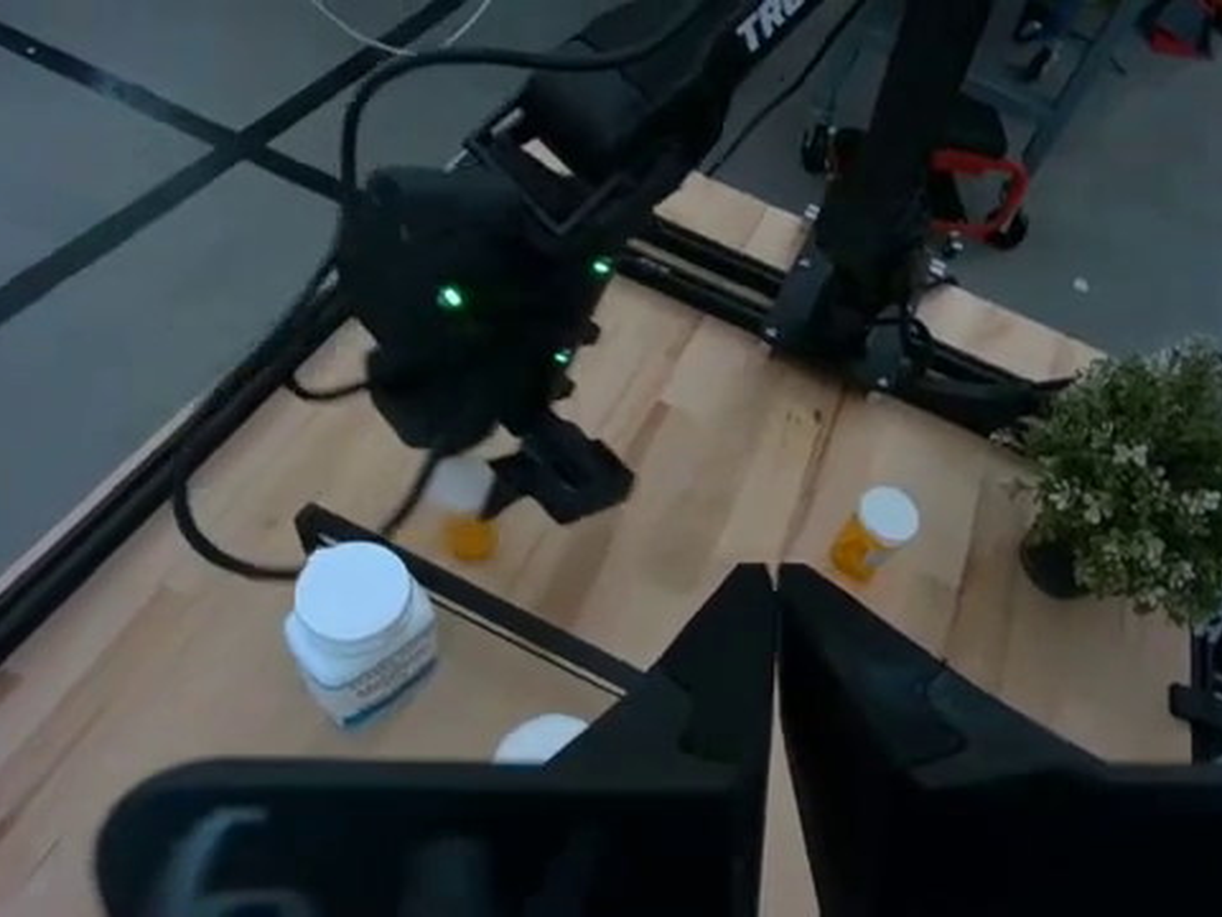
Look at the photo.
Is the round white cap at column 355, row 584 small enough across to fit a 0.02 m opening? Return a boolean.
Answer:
False
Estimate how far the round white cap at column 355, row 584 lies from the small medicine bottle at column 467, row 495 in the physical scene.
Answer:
0.209 m.
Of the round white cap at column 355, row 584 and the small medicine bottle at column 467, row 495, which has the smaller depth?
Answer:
The round white cap.
